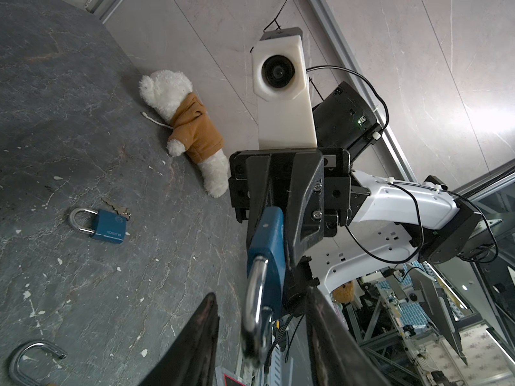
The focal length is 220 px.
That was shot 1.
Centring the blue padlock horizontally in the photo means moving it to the right.
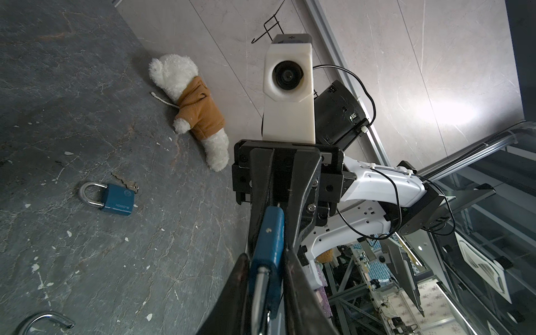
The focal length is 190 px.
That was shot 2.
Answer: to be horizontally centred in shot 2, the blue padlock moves right.
